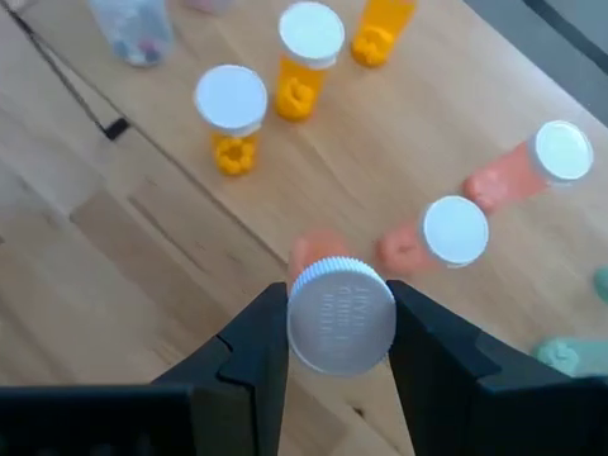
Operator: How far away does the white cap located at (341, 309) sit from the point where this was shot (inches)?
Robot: 3.6 in
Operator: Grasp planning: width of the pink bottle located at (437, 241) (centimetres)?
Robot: 2.0 cm
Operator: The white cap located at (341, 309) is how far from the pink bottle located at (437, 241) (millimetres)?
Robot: 74 mm
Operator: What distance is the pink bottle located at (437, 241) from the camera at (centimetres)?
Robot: 15.1 cm
